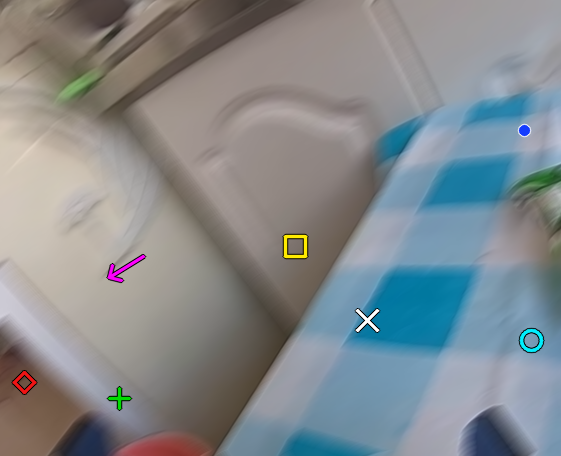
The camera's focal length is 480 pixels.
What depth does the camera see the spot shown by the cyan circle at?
7.1 inches
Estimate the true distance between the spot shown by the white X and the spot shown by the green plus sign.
20.8 inches
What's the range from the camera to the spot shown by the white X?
9.8 inches
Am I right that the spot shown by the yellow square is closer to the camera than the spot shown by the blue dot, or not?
No
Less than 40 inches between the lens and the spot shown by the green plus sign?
Yes
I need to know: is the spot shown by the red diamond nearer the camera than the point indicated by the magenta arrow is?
No
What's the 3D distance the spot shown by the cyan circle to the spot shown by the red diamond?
103.7 inches
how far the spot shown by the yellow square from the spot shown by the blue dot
15.7 inches
